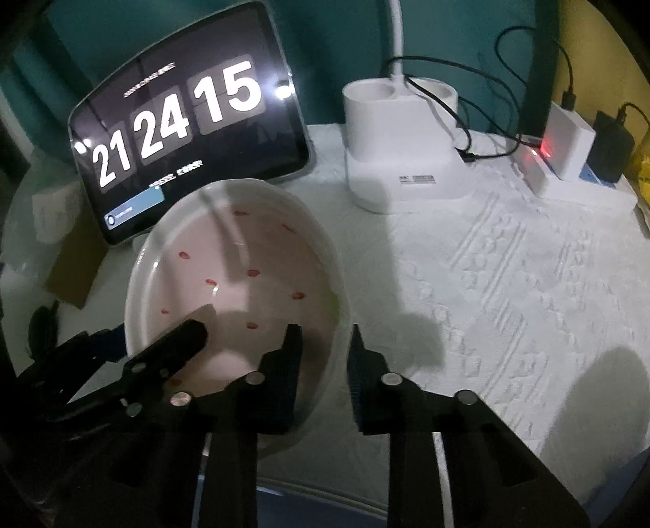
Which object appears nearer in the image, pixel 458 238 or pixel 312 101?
pixel 458 238

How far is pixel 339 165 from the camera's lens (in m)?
0.212

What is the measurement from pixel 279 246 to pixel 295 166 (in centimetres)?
10.1

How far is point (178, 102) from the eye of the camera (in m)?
0.155

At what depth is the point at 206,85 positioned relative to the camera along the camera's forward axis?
152 mm

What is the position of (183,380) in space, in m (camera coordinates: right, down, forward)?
(-0.075, 0.062, 0.110)

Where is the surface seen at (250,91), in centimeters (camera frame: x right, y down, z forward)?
(-5.7, -14.0, 16.0)

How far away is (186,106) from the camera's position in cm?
15.9

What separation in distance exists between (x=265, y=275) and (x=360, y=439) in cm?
10.4

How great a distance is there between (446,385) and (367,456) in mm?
56

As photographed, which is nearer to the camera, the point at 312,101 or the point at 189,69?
the point at 189,69

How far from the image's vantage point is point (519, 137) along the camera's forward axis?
162mm

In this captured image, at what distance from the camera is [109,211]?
7.51 inches

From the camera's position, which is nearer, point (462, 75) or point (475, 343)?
point (475, 343)

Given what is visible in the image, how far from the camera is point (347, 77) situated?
0.193 metres

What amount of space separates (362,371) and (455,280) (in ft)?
0.306

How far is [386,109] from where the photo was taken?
148mm
